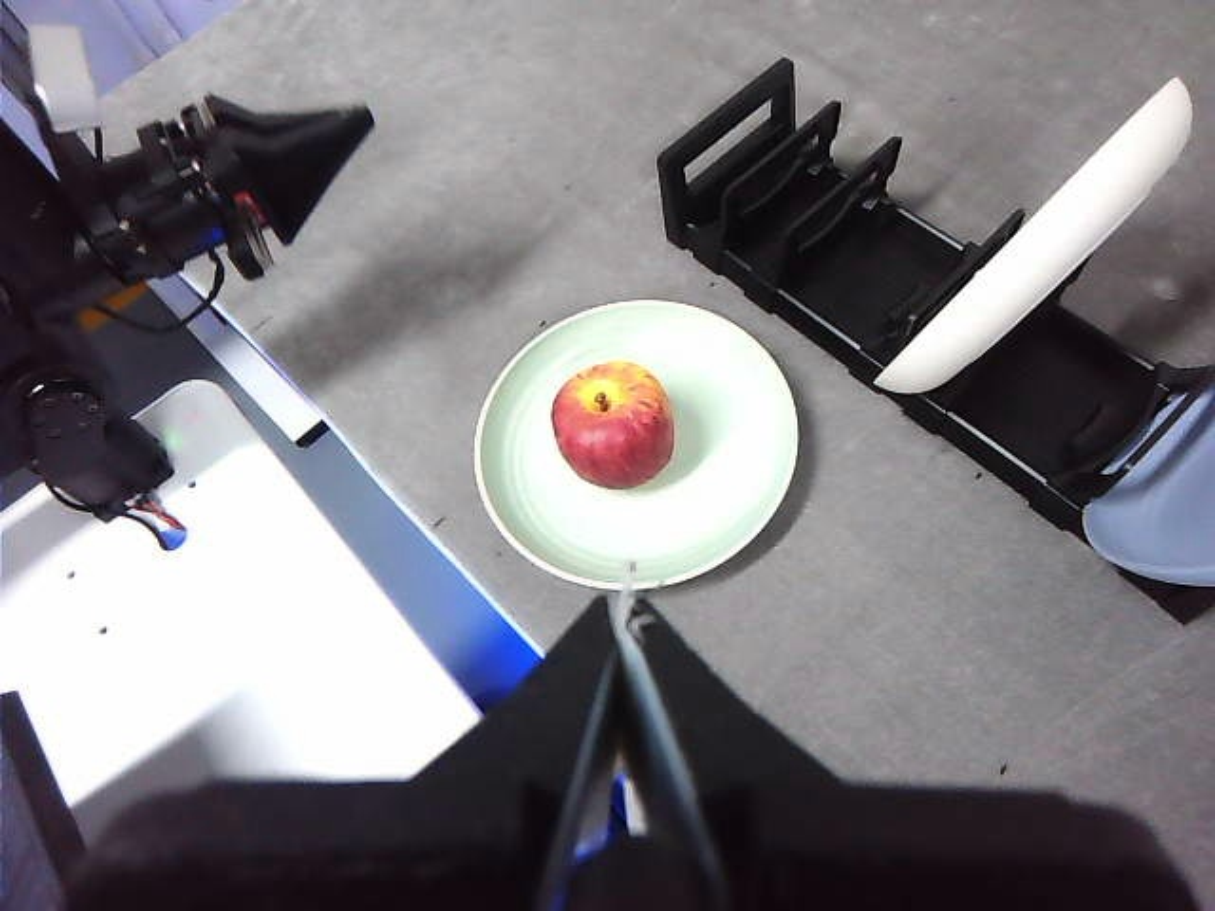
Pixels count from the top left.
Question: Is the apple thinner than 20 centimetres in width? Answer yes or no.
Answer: yes

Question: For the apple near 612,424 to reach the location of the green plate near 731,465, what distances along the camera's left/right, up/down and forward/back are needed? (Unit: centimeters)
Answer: right: 7.3 centimetres, then down: 2.4 centimetres, then forward: 5.0 centimetres

